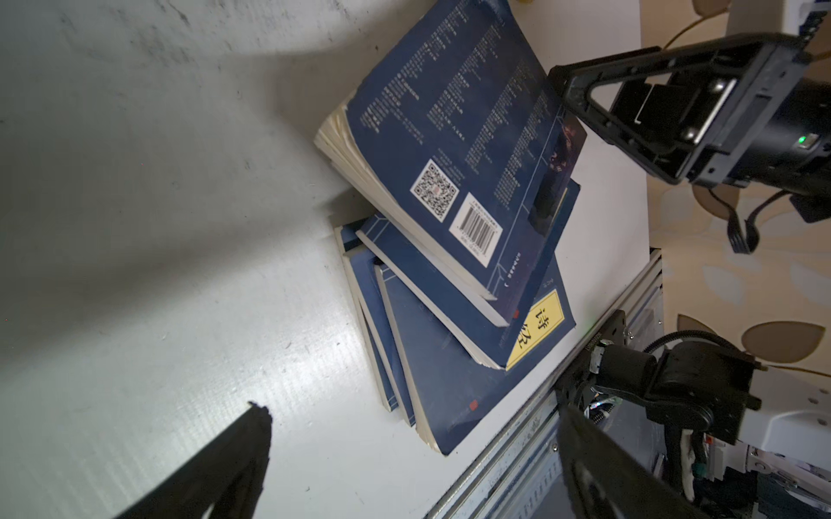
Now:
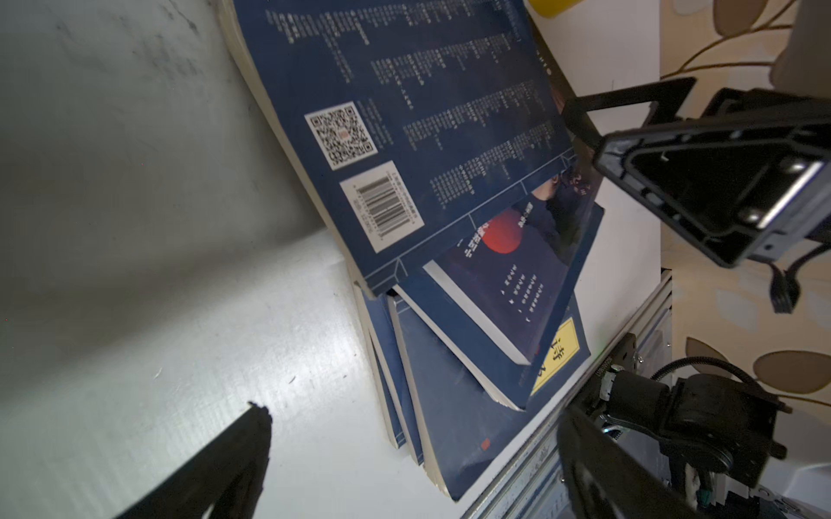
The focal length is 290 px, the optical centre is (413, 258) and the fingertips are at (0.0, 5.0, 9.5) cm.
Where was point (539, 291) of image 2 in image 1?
[517, 259]
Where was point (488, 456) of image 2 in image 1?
[476, 416]
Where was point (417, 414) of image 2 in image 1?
[407, 378]
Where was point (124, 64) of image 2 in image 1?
[122, 53]
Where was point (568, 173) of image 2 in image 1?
[546, 152]
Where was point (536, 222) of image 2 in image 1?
[514, 197]
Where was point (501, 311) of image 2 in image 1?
[481, 277]
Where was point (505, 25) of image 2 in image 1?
[490, 14]
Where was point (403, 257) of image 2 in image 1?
[388, 228]
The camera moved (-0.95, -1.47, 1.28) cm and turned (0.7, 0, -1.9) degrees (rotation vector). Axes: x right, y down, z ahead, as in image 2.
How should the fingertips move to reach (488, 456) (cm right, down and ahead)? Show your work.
In image 1: (476, 416)
Lens distortion: small
Without the rotation = (476, 416) rotated by (-0.7, 0, 1.9) degrees = (471, 423)
Shift in y = 423 - 456 = -33 px
Pixels from centre = 423 - 258 = 165 px
Depth = (focal length * move down - pixels from centre * move ahead) / shift = (290 * (-1.47) - 165 * 1.28) / (-33) = (-426.3 - 211.2) / (-33) = -637.5 / (-33) = 19.3 cm
Right of the camera ~ 5.0 cm
Down from the camera ~ 12.4 cm
From the fingertips = (right, down, depth) - fingertips = (5.0, 12.4, 19.3) - (0.0, 5.0, 9.5) = (5.0, 7.4, 9.8) cm
Is that point where the fingertips would close? no
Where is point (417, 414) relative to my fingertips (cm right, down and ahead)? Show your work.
In image 1: (407, 378)
Lens distortion: small
Without the rotation = (407, 378) rotated by (-0.7, 0, 1.9) degrees = (403, 382)
Shift in y = 382 - 414 = -32 px
Pixels from centre = 382 - 258 = 124 px
Depth = (focal length * move down - pixels from centre * move ahead) / shift = (290 * (-1.47) - 124 * 1.28) / (-32) = (-426.3 - 158.72) / (-32) = -585.02 / (-32) = 18.3 cm
Right of the camera ~ 0.2 cm
Down from the camera ~ 9.3 cm
From the fingertips = (right, down, depth) - fingertips = (0.2, 9.3, 18.3) - (0.0, 5.0, 9.5) = (0.2, 4.3, 8.8) cm
Is that point where the fingertips would close? no
